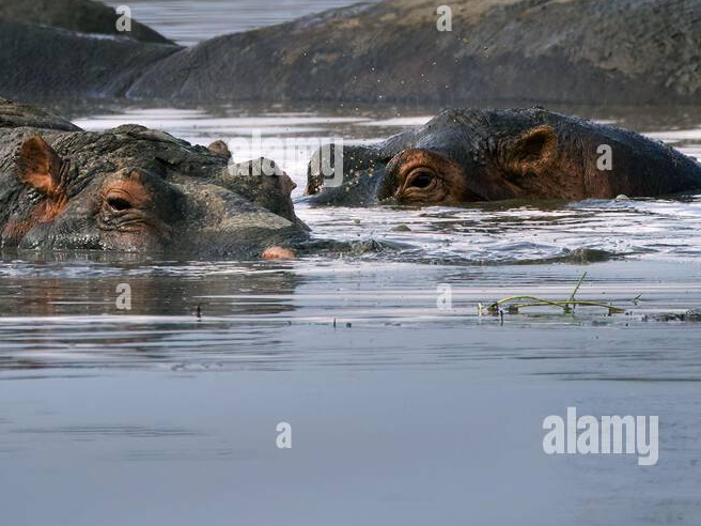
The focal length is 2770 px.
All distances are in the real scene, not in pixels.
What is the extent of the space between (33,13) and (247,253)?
35.9ft

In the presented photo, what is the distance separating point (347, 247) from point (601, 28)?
744 centimetres

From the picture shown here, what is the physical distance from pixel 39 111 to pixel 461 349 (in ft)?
12.7

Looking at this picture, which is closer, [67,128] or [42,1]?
[67,128]

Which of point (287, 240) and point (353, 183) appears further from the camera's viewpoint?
point (353, 183)

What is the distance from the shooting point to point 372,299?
356 inches

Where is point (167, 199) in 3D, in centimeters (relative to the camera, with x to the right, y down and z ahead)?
(-67, -23, 1005)

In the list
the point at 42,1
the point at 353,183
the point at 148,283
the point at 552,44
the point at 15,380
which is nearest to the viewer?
the point at 15,380

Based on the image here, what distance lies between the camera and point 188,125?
15.8m

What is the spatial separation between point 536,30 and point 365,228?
6235mm

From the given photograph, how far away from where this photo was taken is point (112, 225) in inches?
396

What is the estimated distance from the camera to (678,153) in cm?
1297

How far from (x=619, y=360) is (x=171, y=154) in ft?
9.85

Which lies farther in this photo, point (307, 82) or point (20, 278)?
point (307, 82)

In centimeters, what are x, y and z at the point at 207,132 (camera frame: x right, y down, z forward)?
(-79, -72, 1529)

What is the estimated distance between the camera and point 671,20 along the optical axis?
55.5 ft

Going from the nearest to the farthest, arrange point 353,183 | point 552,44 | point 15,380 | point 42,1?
point 15,380
point 353,183
point 552,44
point 42,1

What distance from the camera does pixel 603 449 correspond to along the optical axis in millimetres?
6671

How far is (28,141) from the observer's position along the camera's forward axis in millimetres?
9984

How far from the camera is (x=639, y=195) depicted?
12.6 meters

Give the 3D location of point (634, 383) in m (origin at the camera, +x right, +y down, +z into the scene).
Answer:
(0.76, 0.32, 7.47)

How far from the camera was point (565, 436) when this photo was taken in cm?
685

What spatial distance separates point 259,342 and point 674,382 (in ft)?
4.45
